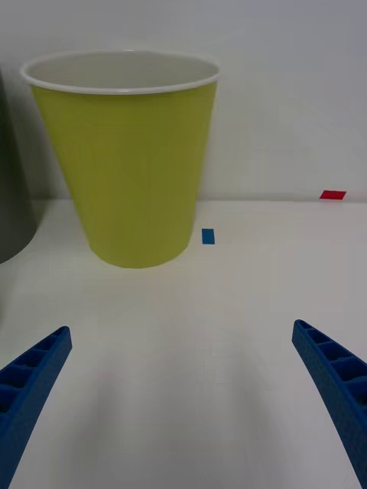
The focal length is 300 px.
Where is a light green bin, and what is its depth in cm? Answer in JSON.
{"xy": [134, 160], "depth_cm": 29.3}
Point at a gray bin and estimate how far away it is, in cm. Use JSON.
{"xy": [11, 199], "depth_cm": 38.1}
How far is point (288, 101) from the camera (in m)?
0.44
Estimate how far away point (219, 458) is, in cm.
24.8
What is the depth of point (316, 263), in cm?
43.0
